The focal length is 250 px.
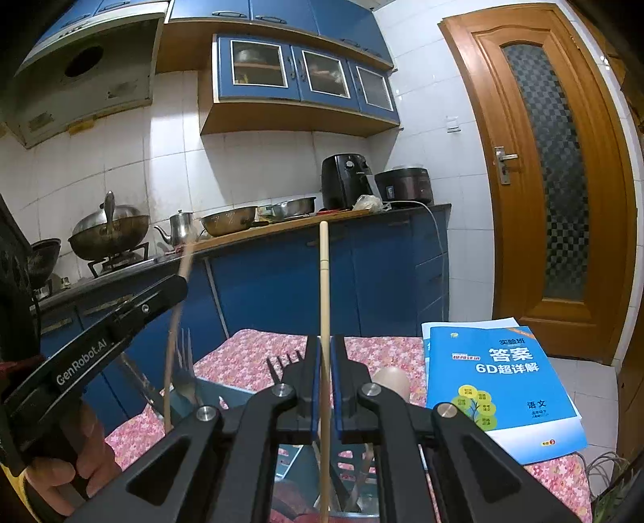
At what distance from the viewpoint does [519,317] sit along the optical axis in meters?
0.948

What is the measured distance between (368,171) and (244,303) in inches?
32.57

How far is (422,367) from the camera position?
0.322 metres

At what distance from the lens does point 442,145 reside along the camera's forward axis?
111.9 centimetres

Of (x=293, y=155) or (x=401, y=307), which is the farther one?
(x=293, y=155)

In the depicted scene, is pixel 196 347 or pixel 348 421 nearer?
pixel 348 421

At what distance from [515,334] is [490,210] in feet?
3.337

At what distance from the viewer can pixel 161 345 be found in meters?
0.507

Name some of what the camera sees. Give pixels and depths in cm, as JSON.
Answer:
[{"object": "fork", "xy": [185, 362], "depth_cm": 18.5}]

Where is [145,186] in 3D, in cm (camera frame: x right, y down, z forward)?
(-76.0, -40.1, 80.1)

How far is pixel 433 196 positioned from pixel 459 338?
3.726 ft

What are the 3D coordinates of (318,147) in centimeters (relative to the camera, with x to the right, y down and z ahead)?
(-2.2, -77.2, 129.0)

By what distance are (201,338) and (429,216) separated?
3.624ft

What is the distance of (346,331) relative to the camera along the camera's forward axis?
2.872ft

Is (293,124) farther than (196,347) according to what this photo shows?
Yes

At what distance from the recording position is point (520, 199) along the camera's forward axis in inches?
31.85

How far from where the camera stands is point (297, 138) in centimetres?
120.1

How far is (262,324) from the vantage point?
2.217 ft
